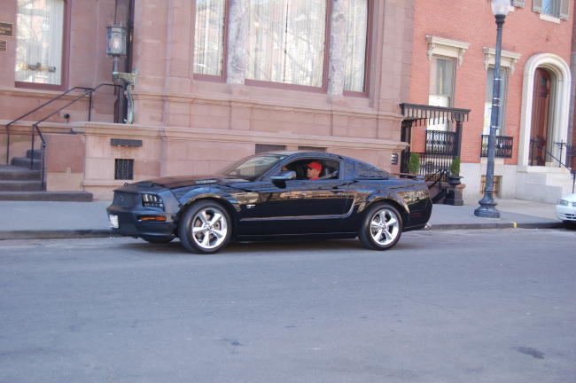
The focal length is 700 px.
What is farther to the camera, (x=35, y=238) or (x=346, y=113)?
(x=346, y=113)

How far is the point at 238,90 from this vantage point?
55.3ft

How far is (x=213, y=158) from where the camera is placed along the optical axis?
1648 cm

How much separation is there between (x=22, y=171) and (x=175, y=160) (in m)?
3.28

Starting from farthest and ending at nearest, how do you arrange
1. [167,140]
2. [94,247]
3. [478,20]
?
[478,20] > [167,140] > [94,247]

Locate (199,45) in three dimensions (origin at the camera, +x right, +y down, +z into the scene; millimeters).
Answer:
(-2103, -3476, 16641)

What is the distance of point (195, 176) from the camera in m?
10.0

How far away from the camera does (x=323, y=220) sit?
1039cm

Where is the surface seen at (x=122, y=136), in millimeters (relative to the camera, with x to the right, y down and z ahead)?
(-3641, -1201, 15375)

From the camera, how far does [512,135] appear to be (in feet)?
81.7

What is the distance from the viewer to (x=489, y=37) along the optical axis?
23578mm

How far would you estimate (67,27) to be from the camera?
17281 millimetres

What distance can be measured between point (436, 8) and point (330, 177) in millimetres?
13347

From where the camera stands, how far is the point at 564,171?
1011 inches

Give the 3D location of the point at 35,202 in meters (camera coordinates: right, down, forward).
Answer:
(-5.05, 0.22, 13.94)

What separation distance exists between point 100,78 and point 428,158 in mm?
10217

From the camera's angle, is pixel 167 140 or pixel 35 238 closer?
pixel 35 238

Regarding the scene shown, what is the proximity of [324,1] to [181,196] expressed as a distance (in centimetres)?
1098

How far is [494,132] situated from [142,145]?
335 inches

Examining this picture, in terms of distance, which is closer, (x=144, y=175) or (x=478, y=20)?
(x=144, y=175)

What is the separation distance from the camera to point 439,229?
1509 cm

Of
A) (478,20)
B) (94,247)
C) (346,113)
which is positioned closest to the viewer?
(94,247)

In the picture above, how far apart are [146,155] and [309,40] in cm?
570
